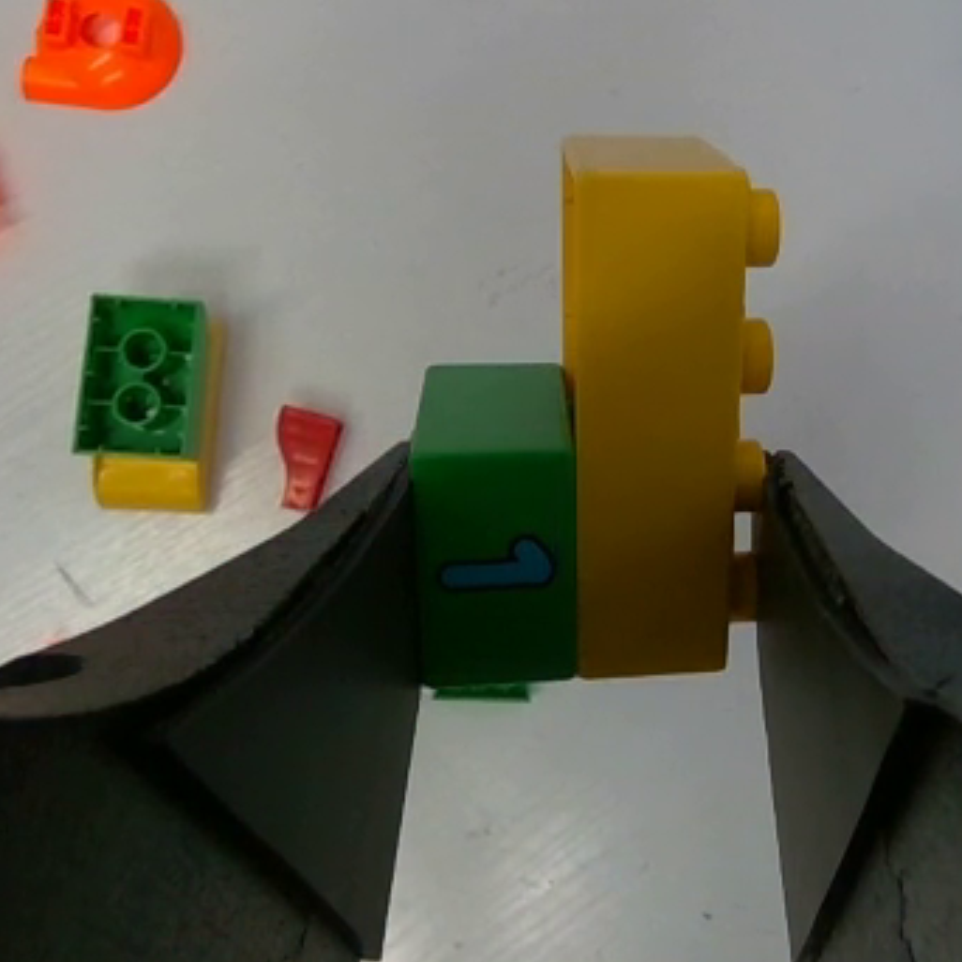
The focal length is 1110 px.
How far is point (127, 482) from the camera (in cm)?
33.6
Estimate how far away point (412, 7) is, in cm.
39.7
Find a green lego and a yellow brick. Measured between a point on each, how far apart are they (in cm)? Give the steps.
Green lego: at (490, 457), depth ≈ 12.6 cm
Yellow brick: at (127, 482), depth ≈ 33.6 cm
Difference in the image plane ≈ 14.3 cm
Depth difference = 33.6 - 12.6 = 21.0 cm
Total distance = √(difference in the image plane² + depth difference²) = √(14.3² + 21.0²) = 25.4 cm
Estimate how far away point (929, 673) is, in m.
0.076
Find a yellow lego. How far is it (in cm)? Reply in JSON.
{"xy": [665, 223], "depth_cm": 12.1}
